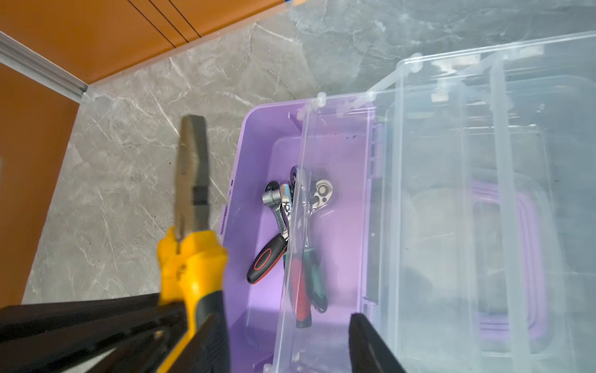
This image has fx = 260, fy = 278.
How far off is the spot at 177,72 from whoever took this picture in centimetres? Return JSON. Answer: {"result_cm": 51.5}
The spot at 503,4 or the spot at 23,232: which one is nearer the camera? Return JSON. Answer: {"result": "spot at 503,4"}
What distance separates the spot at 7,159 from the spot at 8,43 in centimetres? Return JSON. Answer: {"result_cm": 24.8}
